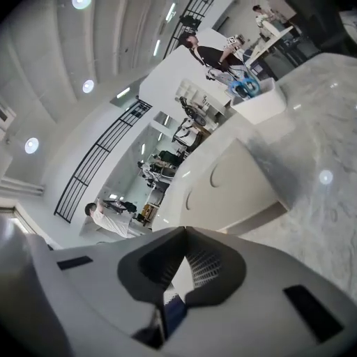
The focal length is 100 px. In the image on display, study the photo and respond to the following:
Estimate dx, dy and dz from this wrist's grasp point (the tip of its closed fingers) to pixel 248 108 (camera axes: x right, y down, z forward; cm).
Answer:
(18.1, -23.5, 10.0)

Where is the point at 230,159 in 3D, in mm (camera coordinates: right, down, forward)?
(115, -43, 215)

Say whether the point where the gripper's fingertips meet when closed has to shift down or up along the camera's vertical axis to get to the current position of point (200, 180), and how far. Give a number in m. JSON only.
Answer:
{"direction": "up", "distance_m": 0.044}

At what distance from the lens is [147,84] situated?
3434 millimetres

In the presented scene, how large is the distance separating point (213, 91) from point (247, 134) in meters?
4.012

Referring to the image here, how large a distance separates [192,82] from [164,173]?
3.274m

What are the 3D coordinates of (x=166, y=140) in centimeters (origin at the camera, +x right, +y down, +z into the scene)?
(-111.1, -336.0, 898.4)

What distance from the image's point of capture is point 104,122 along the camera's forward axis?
3804 mm

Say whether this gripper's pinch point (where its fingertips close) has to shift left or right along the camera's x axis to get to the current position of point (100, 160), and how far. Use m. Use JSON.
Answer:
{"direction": "left", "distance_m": 2.965}

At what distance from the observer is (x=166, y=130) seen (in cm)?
453.7

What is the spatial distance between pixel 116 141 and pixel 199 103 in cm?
357.9

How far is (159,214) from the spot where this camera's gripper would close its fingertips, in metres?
0.748

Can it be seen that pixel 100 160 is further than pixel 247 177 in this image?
Yes

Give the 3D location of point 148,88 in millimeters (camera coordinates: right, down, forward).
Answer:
(-1385, -3858, 3614)

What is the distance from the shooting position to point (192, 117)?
2.972 m

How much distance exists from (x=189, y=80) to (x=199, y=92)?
0.551 meters

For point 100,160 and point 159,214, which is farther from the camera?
point 100,160

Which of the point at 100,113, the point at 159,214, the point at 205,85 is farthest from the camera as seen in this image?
the point at 100,113

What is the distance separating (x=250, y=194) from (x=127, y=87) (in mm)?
7399

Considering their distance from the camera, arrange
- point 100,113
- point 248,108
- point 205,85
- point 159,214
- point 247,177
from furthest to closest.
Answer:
point 100,113
point 205,85
point 159,214
point 248,108
point 247,177

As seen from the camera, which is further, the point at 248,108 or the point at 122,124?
the point at 122,124

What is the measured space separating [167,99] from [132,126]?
1.909 metres

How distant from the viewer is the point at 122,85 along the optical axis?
431.7cm

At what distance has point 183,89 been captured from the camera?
10.310 ft

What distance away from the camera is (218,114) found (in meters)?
3.651

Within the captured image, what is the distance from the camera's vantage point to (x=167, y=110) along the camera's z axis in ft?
14.215

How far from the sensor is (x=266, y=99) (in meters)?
0.159
